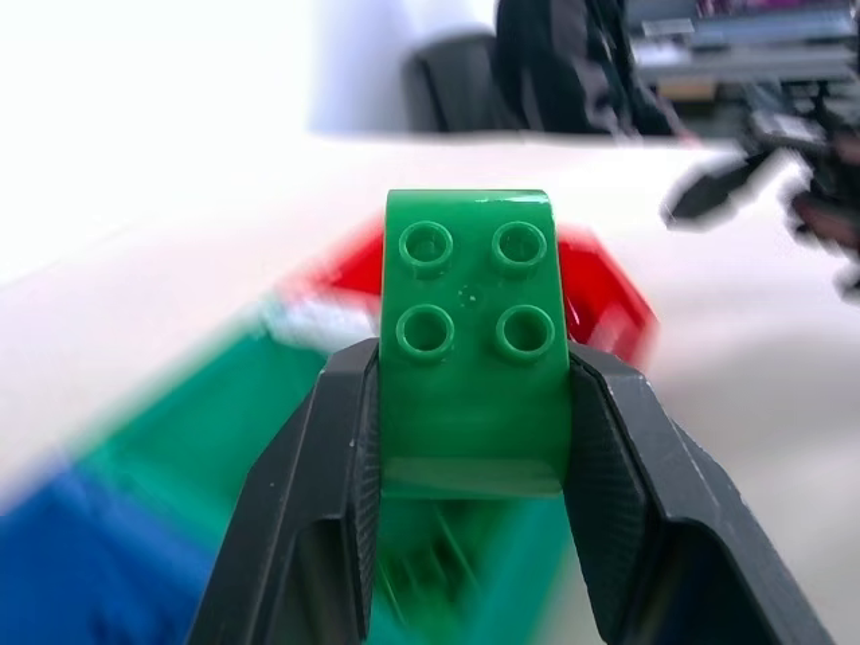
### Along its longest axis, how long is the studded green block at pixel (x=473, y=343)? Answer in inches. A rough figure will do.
2 in or so.

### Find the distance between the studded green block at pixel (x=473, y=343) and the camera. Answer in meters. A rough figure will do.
Maybe 0.09 m.

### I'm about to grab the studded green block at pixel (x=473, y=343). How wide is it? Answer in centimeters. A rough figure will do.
It measures about 3 cm.

